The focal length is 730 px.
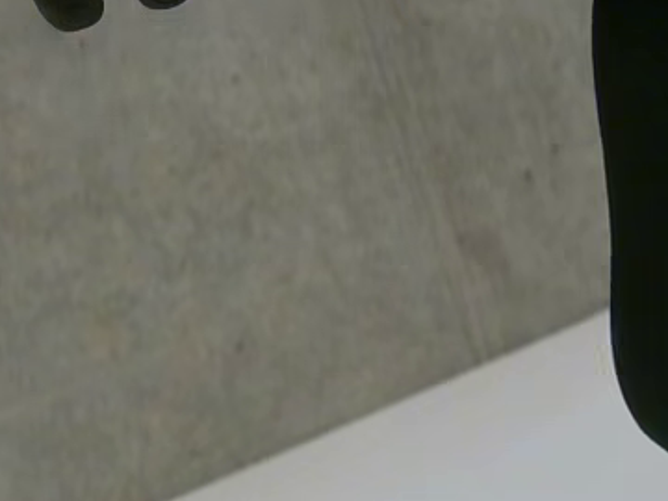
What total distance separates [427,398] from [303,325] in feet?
0.419

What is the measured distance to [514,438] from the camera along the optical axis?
52.1 cm

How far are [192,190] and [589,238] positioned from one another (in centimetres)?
38.3

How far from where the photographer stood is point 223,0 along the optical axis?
621 millimetres

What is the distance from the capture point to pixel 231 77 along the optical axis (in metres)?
0.626

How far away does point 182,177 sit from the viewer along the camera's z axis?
0.622 meters

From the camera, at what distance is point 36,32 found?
59.1 centimetres

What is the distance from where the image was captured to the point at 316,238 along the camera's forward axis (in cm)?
64.8

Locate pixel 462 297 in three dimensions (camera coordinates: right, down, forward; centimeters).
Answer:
(12.2, 4.4, 68.0)

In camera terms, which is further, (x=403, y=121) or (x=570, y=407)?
(x=403, y=121)

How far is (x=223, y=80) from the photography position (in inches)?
24.60

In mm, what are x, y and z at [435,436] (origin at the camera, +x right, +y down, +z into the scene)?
(80, 146, 570)

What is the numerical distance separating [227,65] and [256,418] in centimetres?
30.5

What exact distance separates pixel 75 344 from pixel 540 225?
43.1 centimetres

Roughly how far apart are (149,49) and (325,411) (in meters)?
0.346

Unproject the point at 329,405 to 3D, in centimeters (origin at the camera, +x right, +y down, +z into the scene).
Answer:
(-0.3, 13.8, 65.7)

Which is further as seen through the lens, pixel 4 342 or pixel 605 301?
pixel 605 301

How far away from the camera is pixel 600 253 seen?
710 millimetres

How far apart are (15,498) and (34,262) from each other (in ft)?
0.625

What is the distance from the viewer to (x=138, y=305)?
2.031ft
